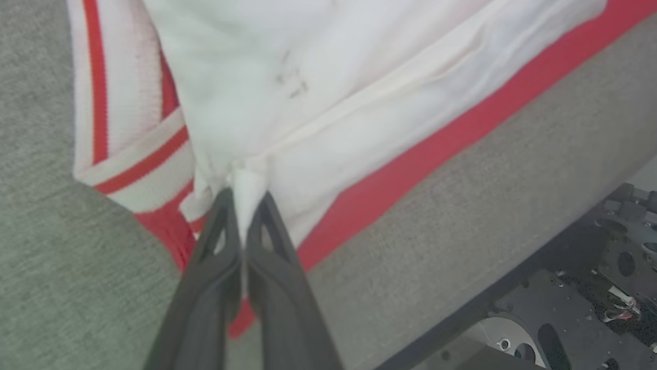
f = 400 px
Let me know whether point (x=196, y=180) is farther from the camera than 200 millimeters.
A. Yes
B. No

B

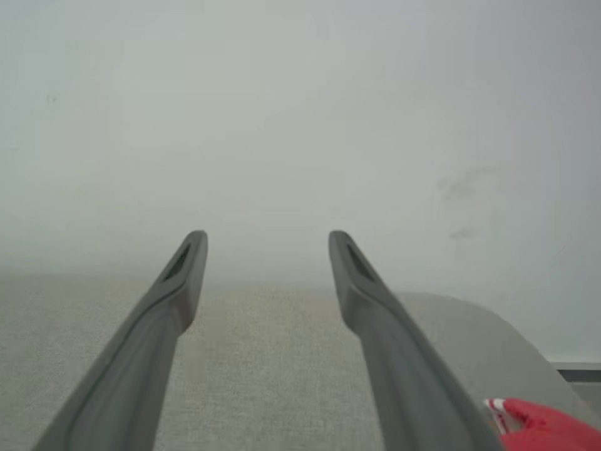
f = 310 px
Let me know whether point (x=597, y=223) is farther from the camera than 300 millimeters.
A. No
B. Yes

B

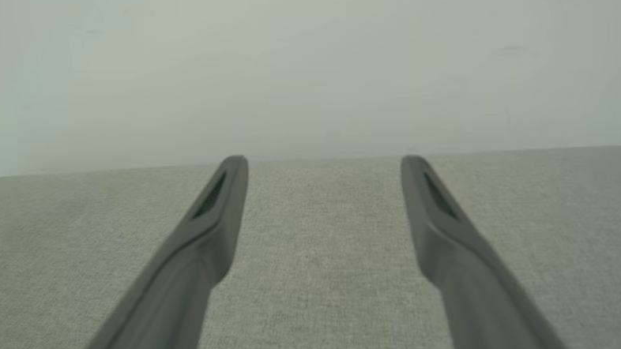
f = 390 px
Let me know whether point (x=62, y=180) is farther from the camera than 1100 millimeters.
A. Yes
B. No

B

